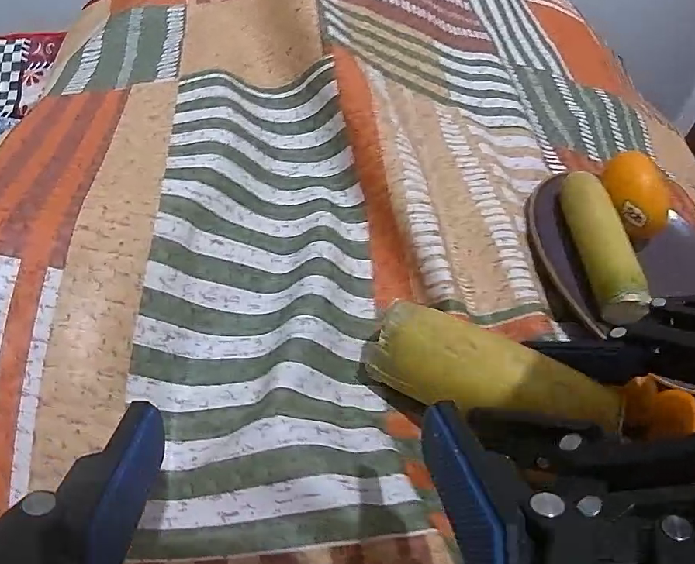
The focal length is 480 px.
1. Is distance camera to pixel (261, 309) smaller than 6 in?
no
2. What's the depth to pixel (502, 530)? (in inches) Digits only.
2.7
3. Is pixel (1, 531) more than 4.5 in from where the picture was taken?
no
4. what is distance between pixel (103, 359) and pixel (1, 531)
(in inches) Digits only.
4.4
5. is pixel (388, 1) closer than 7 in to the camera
no
